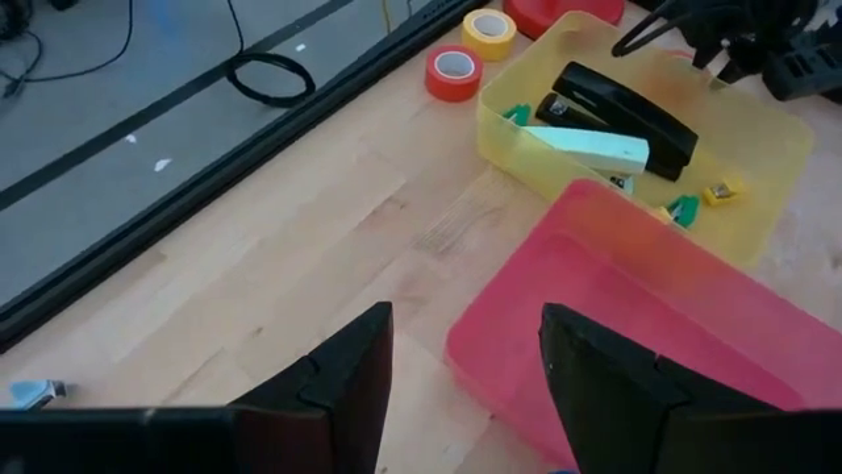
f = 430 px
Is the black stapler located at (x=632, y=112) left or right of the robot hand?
right
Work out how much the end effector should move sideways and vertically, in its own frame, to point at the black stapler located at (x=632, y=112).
right by 18.1 cm, up by 3.4 cm
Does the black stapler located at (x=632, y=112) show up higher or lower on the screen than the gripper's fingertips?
higher
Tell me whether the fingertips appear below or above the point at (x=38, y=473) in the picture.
above
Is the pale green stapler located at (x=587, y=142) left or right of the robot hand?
right
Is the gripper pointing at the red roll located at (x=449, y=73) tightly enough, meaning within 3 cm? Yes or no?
no
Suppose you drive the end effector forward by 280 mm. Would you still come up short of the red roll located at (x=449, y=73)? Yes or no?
yes
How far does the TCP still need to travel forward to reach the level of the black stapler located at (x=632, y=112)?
31.3 cm
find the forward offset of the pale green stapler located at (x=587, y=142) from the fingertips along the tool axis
28.6 cm
